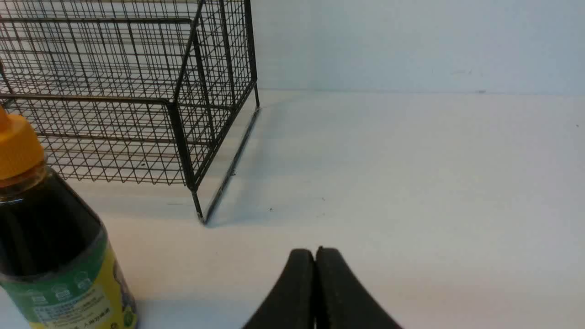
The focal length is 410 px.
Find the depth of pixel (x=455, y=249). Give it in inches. 13.1 in
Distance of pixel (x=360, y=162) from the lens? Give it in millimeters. 453 mm
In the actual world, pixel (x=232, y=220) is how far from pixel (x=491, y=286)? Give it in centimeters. 22.3 cm
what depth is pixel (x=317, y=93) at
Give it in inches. 24.1 in
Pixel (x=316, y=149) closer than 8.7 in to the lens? no
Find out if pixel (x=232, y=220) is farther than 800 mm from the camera no
